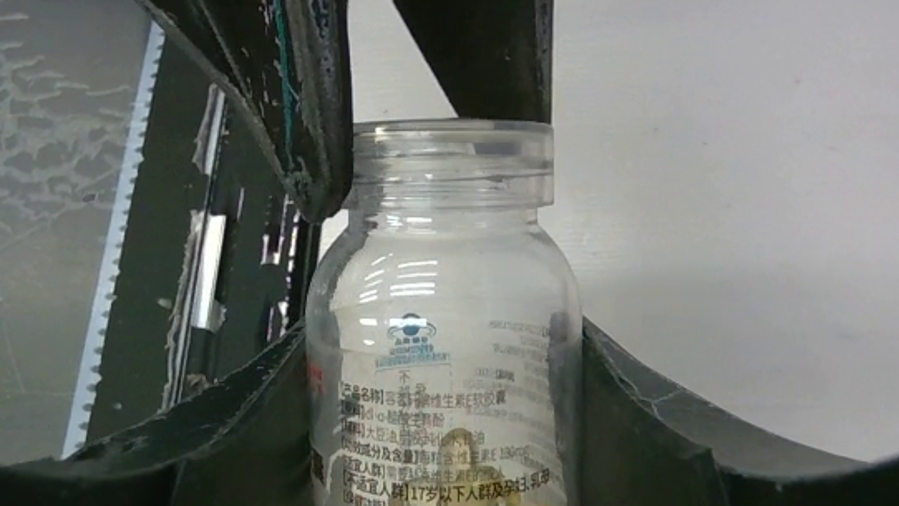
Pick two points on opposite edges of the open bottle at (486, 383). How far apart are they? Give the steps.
True size ≈ 4.7 cm
Edges: (311, 383), (581, 383)
Size in the image = 581 − 311 = 270 px
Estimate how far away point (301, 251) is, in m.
0.376
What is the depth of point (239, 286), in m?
0.376
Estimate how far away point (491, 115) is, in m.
0.123
